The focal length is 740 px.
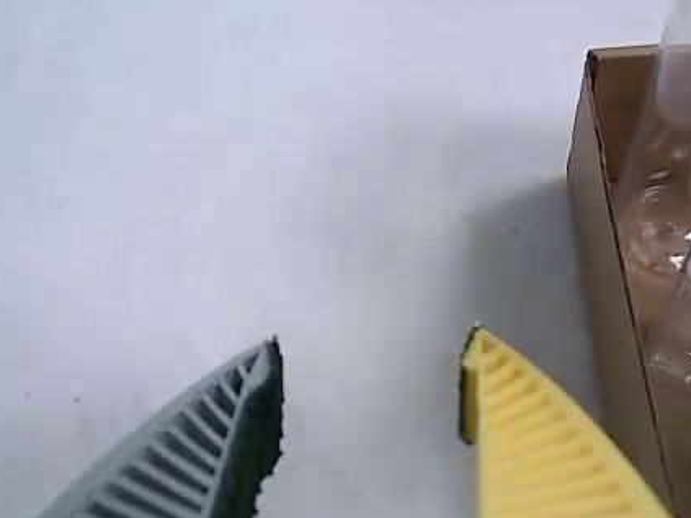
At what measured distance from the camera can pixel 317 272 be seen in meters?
0.25

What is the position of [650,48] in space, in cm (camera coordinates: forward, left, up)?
(21.1, -8.7, 6.0)

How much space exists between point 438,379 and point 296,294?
0.179ft

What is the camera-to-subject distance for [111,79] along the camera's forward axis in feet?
1.05

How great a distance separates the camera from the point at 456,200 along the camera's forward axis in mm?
264

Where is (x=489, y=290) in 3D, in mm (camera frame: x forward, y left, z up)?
(242, -47, -10)

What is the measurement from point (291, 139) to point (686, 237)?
0.14 meters

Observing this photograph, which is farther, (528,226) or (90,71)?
(90,71)

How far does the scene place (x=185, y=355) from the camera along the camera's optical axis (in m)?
0.23

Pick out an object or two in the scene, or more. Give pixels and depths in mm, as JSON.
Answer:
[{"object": "box wall", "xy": [601, 206], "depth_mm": 194}]

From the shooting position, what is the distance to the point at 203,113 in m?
0.30

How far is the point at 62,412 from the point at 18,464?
0.061 ft

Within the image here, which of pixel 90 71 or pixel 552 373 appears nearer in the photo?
pixel 552 373

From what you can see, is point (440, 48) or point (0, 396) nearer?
point (0, 396)

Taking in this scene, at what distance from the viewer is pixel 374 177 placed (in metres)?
0.27

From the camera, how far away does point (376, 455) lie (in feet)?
0.69

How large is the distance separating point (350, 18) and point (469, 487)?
0.21 meters

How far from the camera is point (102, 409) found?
0.746ft
